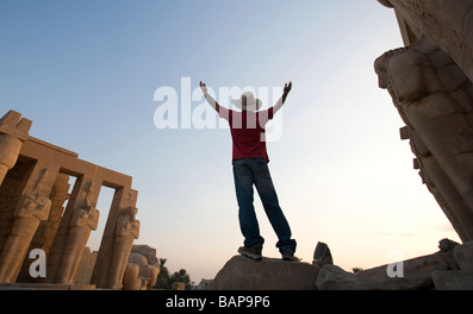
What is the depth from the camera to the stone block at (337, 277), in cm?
214.8
